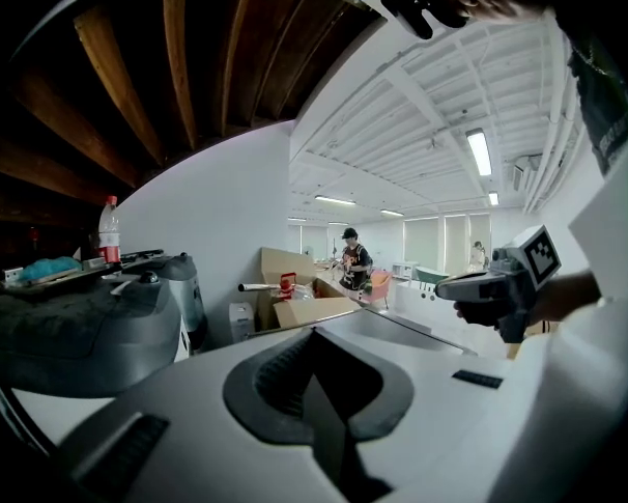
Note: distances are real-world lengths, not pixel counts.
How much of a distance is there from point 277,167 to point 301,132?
1.658 ft

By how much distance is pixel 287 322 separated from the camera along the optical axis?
697 mm

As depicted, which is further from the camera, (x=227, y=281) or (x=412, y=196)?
(x=412, y=196)

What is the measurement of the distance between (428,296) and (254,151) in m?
3.68

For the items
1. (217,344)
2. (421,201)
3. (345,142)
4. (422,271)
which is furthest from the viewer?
(422,271)

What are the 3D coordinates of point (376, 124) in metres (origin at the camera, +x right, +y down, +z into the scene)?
(0.775, -1.544, 1.524)

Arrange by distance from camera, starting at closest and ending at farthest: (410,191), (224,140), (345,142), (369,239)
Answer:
(224,140), (345,142), (410,191), (369,239)

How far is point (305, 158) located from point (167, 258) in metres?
2.27

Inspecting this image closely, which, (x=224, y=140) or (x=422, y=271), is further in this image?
(x=422, y=271)

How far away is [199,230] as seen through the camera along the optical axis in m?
1.11

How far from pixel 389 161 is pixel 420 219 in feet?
13.59

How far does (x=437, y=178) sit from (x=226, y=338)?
4.45 meters

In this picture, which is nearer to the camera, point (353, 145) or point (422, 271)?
point (353, 145)

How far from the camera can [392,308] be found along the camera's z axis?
11.077ft

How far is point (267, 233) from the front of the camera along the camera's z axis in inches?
58.04

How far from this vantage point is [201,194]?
108.4cm

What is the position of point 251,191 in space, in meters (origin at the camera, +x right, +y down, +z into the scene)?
(-0.581, -0.562, 1.332)

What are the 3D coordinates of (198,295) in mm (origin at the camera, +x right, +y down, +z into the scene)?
(-781, 297, 885)

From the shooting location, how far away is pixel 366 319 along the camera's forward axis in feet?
2.07

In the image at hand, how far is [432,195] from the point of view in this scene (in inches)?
142.72

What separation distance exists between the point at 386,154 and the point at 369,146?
351 millimetres

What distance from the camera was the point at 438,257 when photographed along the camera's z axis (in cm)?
486.4

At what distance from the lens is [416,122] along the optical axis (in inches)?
52.65
